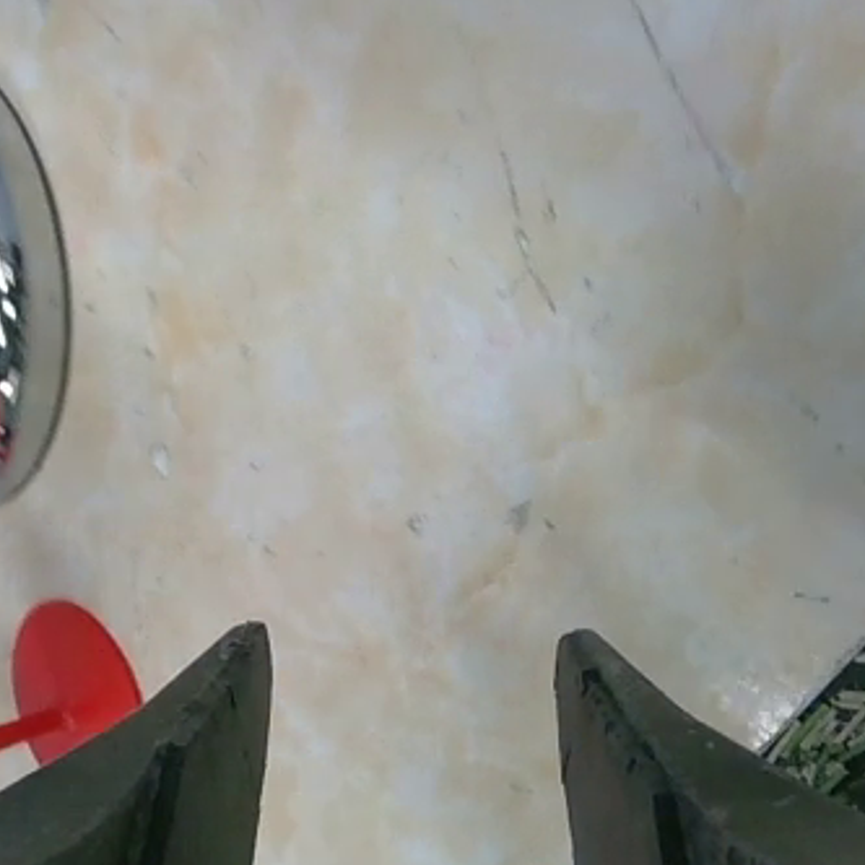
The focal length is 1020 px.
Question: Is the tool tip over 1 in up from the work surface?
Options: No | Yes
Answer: Yes

